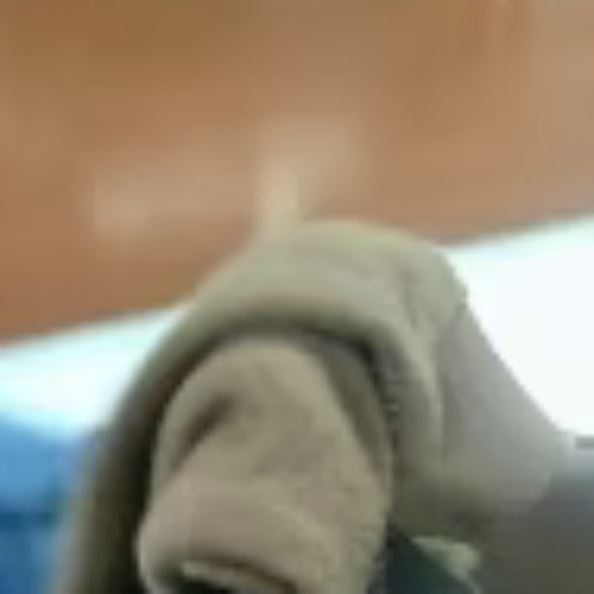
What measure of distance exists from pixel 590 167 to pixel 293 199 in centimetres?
20.3

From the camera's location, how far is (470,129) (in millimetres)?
1041

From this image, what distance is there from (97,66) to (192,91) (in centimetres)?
7.2

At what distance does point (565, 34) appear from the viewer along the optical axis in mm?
1124

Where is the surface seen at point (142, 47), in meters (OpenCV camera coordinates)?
(-0.110, -0.179, 1.095)

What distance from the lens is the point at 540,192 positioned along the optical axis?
0.997 meters

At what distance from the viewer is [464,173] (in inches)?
39.66

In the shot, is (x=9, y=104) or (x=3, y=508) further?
(x=9, y=104)

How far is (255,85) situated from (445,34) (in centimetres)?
15.4

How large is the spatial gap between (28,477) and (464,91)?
452 mm

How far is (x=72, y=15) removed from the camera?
112.1 centimetres

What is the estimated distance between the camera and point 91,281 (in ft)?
3.038

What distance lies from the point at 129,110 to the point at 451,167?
8.79 inches

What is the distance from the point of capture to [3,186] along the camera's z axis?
98.3 centimetres

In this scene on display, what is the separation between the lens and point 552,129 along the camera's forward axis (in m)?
1.044

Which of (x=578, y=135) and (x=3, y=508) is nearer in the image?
(x=3, y=508)

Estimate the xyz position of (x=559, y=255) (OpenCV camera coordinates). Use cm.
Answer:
(16.5, -2.6, 95.5)

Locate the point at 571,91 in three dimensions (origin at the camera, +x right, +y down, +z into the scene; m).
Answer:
(0.195, -0.146, 1.075)

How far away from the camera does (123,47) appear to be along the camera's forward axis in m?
1.095

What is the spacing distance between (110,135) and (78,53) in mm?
97
